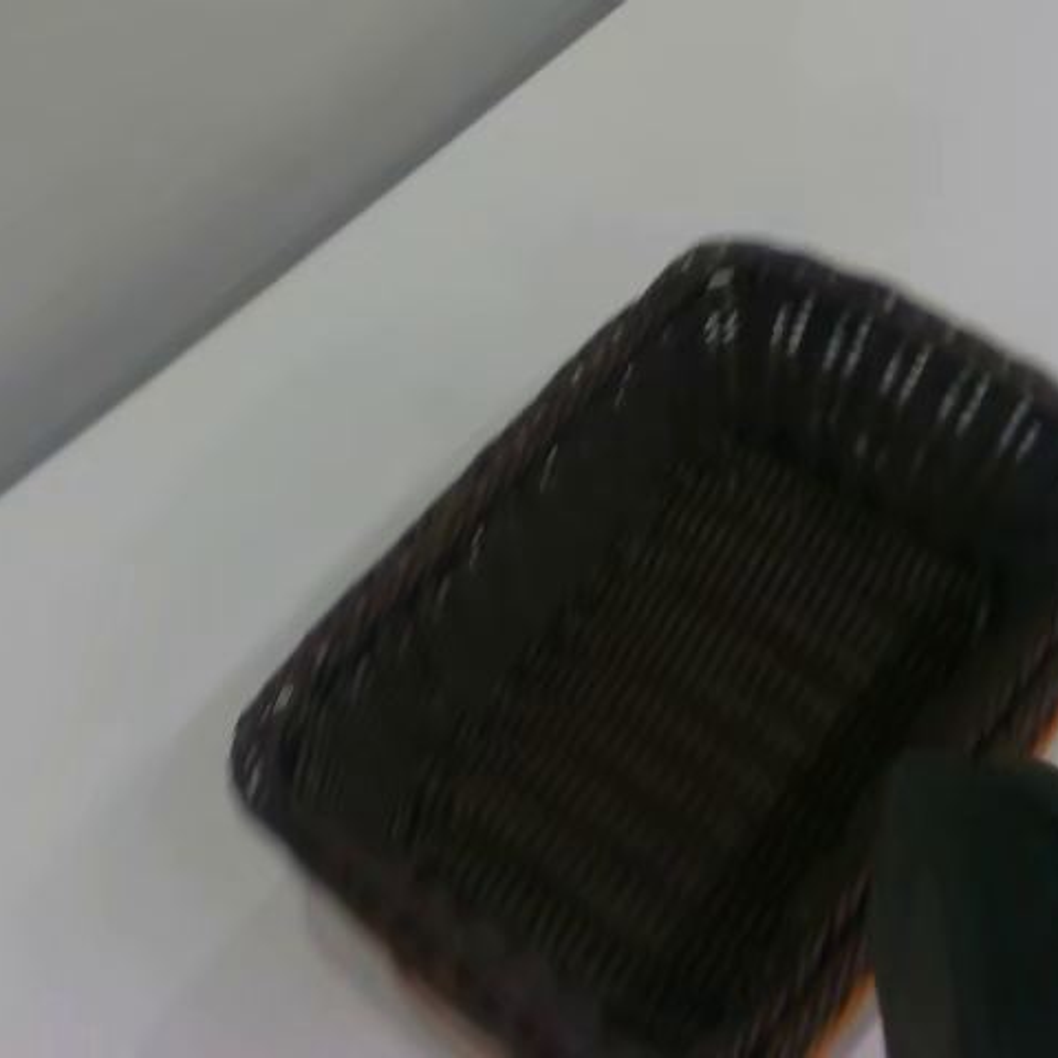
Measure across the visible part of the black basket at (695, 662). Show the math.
Physical size ≈ 30.9 cm
Opposite edges: (441, 999), (959, 327)
Size in the image = √((959 − 441)² + (999 − 327)²) = 848 px
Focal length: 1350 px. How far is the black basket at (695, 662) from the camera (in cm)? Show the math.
Distance = focal length × physical size ÷ size in the image = 1350 × 30.9 ÷ 848 = 49.2 cm
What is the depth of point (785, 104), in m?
0.733
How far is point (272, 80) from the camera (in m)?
0.742
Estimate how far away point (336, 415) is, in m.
0.661
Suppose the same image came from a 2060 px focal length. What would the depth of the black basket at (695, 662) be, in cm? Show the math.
Distance = focal length × physical size ÷ size in the image = 2060 × 30.9 ÷ 848 = 75.1 cm
